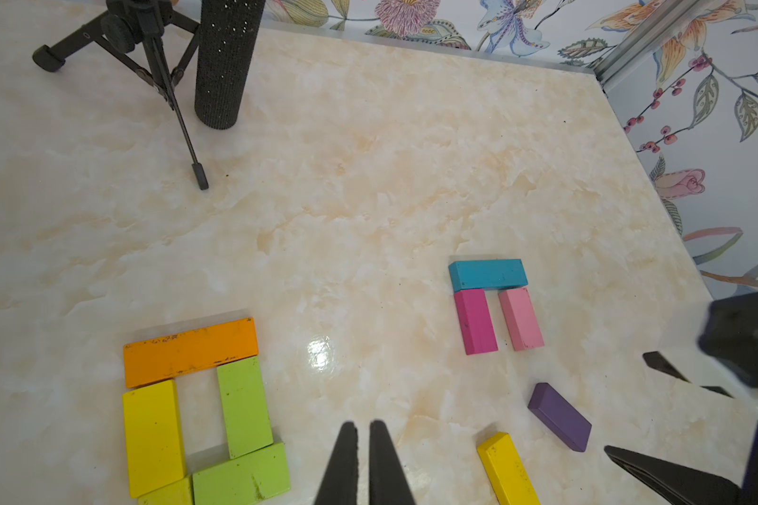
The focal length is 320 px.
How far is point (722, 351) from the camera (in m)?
0.139
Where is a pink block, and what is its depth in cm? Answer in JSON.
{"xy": [478, 331], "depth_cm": 31.5}
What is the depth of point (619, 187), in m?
0.503
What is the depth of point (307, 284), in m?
0.292
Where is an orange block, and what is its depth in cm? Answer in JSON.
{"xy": [159, 358], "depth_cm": 22.5}
